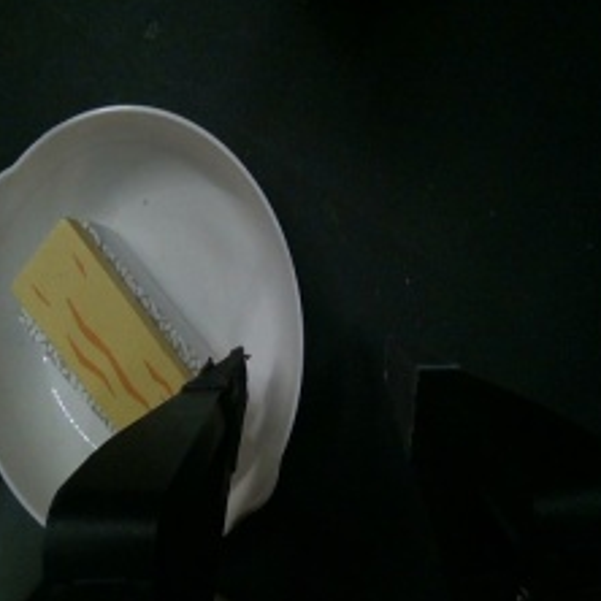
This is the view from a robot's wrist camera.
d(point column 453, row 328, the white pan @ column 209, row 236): 9.3 cm
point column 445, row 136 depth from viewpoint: 15.8 cm
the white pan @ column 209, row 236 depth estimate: 15.6 cm
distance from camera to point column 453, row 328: 15.7 cm
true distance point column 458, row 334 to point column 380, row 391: 3.3 cm
